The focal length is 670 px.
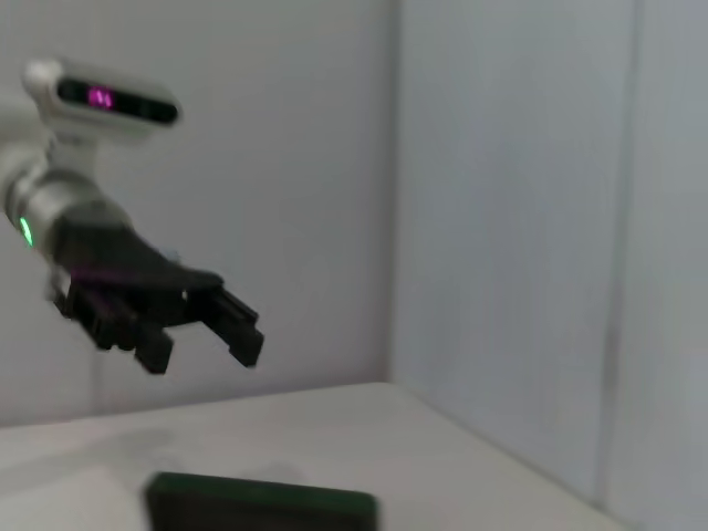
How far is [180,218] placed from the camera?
826mm

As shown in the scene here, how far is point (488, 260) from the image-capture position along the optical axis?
29.08 inches

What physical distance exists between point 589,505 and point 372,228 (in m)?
0.463

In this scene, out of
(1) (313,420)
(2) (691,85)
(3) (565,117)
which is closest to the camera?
(2) (691,85)

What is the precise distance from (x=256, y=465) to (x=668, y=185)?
457mm

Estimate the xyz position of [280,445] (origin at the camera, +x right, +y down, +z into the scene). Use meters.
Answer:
(-0.088, 0.193, 0.726)

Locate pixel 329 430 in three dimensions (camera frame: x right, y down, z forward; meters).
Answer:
(-0.037, 0.189, 0.772)

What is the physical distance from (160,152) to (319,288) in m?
0.268

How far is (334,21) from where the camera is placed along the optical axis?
2.892 feet

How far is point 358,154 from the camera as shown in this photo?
3.004 feet

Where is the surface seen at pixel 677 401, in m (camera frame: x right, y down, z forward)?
(0.242, 0.103, 0.519)

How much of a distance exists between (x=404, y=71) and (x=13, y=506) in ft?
2.204

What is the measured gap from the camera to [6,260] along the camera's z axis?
0.756 meters

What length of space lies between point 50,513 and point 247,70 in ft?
1.779

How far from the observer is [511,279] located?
2.303ft

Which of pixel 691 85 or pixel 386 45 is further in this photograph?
pixel 386 45

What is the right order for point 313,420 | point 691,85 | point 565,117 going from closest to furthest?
point 691,85 < point 565,117 < point 313,420

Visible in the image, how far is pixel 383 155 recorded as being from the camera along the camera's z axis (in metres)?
0.931

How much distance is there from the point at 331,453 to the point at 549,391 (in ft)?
0.767

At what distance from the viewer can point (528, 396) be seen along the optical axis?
0.684m

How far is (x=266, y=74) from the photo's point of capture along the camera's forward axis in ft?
2.791

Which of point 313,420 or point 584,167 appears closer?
point 584,167
